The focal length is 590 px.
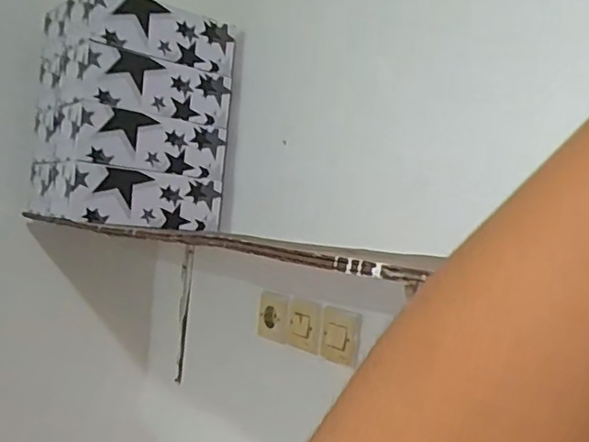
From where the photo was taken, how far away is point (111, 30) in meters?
1.036

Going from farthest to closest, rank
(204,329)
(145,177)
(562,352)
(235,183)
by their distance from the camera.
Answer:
(204,329), (235,183), (145,177), (562,352)

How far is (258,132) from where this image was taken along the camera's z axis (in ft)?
4.201

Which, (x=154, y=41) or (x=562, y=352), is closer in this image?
(x=562, y=352)

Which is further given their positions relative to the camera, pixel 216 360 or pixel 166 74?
pixel 216 360

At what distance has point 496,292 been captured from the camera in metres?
0.150

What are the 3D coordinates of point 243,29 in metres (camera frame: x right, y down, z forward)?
(-0.109, -0.411, 1.264)

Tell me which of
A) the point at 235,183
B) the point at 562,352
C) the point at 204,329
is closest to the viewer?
the point at 562,352

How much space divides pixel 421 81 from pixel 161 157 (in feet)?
2.307

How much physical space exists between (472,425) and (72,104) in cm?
104.8

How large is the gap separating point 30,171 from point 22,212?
9.3 cm

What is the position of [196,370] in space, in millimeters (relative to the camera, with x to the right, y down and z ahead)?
(-224, 342, 1347)

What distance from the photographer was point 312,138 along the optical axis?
1.379 meters

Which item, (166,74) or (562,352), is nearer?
(562,352)

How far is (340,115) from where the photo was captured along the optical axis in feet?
4.670

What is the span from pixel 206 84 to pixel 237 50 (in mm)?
130

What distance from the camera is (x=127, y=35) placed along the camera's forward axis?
3.461 ft

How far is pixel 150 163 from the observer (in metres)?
1.084

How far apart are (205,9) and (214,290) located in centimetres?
61.1

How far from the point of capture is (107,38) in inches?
40.57

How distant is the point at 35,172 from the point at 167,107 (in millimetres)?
315

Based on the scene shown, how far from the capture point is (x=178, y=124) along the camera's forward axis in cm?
112.4

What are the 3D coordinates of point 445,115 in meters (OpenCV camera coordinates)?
(0.380, -0.267, 1.481)
